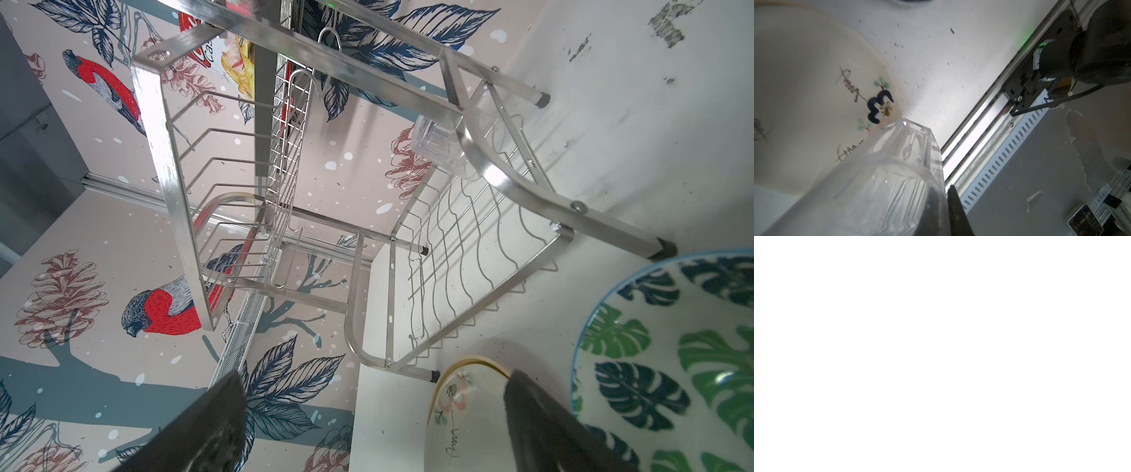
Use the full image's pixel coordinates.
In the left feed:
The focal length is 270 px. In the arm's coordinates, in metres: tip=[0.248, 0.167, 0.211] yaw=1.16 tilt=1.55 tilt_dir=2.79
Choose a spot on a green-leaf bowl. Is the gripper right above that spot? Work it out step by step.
Green-leaf bowl: at (672, 368)
Where the gripper would land: (642, 450)
Offset right in the picture ≈ 0.031 m
Offset up in the picture ≈ 0.021 m
Picture right, in the arm's axes = (cos(yaw), sin(yaw)) = (cos(1.16), sin(1.16)) = (0.399, 0.917)
Picture up, in the arm's axes = (-sin(yaw), cos(yaw)) = (-0.917, 0.399)
Move = offset right · picture right + offset up · picture up = 0.031 · (0.399, 0.917) + 0.021 · (-0.917, 0.399) = (-0.007, 0.037) m
Goal = tip + move = (0.248, 0.167) + (-0.007, 0.037) = (0.241, 0.204) m
Distance to move = √((-0.007)² + 0.037²) = 0.038 m
Lined up (within 0.02 m)? 0.038 ≥ 0.02, so no
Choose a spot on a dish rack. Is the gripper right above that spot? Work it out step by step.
Dish rack: at (171, 184)
Where the gripper would land: (642, 450)
Offset right in the picture ≈ -0.018 m
Offset up in the picture ≈ 0.101 m
Picture right, in the arm's axes = (cos(yaw), sin(yaw)) = (cos(1.16), sin(1.16)) = (0.399, 0.917)
Picture up, in the arm's axes = (-sin(yaw), cos(yaw)) = (-0.917, 0.399)
Move = offset right · picture right + offset up · picture up = -0.018 · (0.399, 0.917) + 0.101 · (-0.917, 0.399) = (-0.100, 0.024) m
Goal = tip + move = (0.248, 0.167) + (-0.100, 0.024) = (0.148, 0.191) m
Distance to move = √((-0.100)² + 0.024²) = 0.103 m
Lined up (within 0.02 m)? 0.103 ≥ 0.02, so no
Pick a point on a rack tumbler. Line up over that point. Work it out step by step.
Rack tumbler: at (437, 147)
Where the gripper would land: (642, 450)
Offset right in the picture ≈ 0.041 m (as if seen from straight overhead; perspective puts the point's pixel left of the landing spot)
Offset up in the picture ≈ 0.274 m
Picture right, in the arm's axes = (cos(yaw), sin(yaw)) = (cos(1.16), sin(1.16)) = (0.399, 0.917)
Picture up, in the arm's axes = (-sin(yaw), cos(yaw)) = (-0.917, 0.399)
Move = offset right · picture right + offset up · picture up = 0.041 · (0.399, 0.917) + 0.274 · (-0.917, 0.399) = (-0.235, 0.147) m
Goal = tip + move = (0.248, 0.167) + (-0.235, 0.147) = (0.013, 0.314) m
Distance to move = √((-0.235)² + 0.147²) = 0.277 m
Lined up to begin with (within 0.02 m)? 0.277 ≥ 0.02, so no
